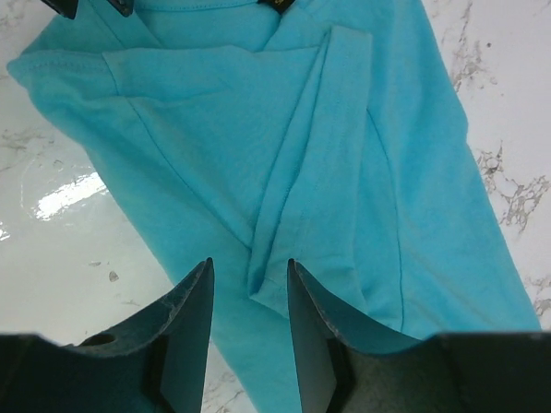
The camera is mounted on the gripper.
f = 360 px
jaw tip to the teal cloth located at (258, 138) distance ... 3.3 inches
